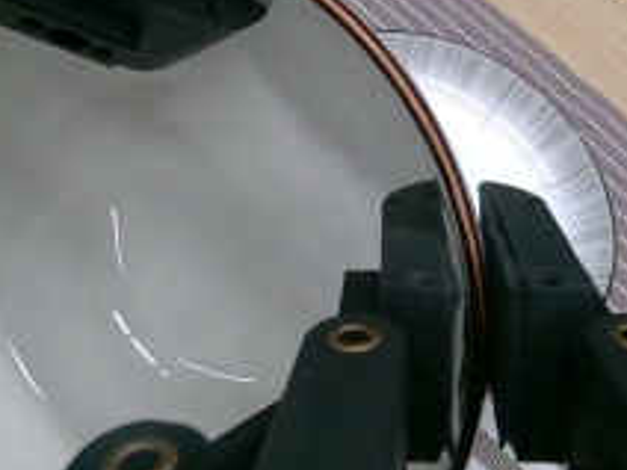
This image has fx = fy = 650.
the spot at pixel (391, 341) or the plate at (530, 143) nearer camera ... the spot at pixel (391, 341)
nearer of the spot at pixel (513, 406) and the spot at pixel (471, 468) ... the spot at pixel (513, 406)
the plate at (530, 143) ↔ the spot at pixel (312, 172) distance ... 0.233 m
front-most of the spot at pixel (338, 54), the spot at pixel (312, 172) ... the spot at pixel (338, 54)
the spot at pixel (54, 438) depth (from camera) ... 0.140 m
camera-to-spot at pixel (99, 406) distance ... 0.143 m
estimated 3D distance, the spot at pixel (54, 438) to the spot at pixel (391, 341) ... 0.101 m
